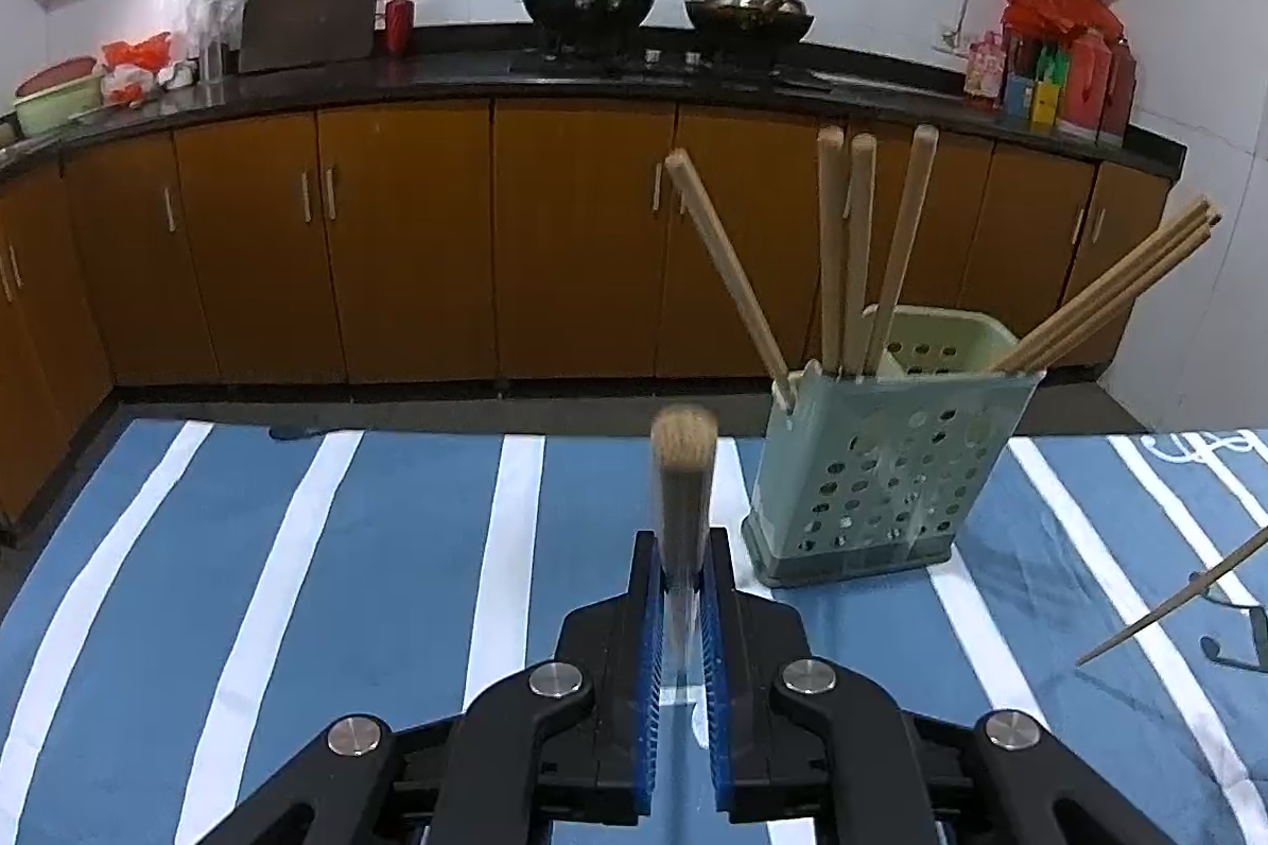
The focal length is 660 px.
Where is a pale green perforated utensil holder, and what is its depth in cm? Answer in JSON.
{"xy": [870, 480], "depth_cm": 32.4}
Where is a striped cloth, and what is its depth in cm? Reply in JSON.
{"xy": [233, 589], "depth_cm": 29.6}
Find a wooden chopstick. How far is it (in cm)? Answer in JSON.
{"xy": [834, 168], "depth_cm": 18.7}
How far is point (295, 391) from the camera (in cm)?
149.1
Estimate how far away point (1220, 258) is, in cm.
142.1
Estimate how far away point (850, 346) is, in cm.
26.3
